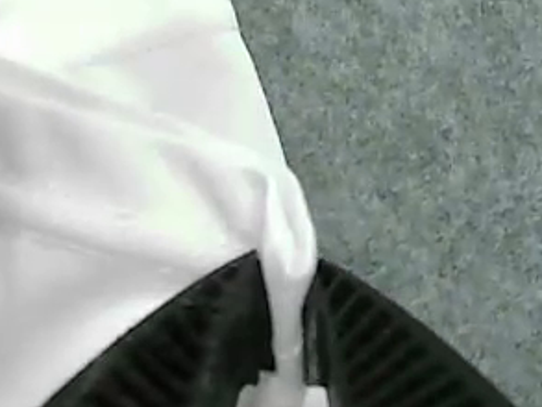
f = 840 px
Query: Determine whether the surface at (x=361, y=267) or the surface at (x=43, y=337) is closer to the camera.
Result: the surface at (x=43, y=337)
Query: What's the depth to the white shirt at (x=2, y=237)? Roughly is fine.
Result: 6 inches
Query: The surface at (x=476, y=60) or the surface at (x=47, y=191): which one is farther away from the camera?
Result: the surface at (x=476, y=60)
Query: How far does the surface at (x=143, y=206) lie from the point of view of this shot? Roughly is fine.
Result: 6 inches
Query: What depth does the camera see the surface at (x=372, y=100) at? Roughly is fine.
Result: 8 inches
Query: distance from camera to the surface at (x=513, y=69)? Roughly is fine.
Result: 8 inches
